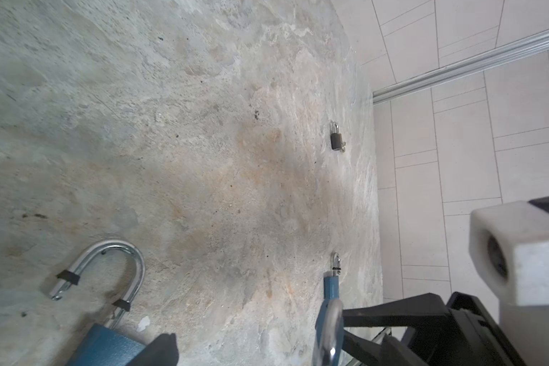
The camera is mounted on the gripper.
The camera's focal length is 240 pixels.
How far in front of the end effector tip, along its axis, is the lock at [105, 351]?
2.2 cm.
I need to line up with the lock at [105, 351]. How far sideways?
Left 9.0 cm.
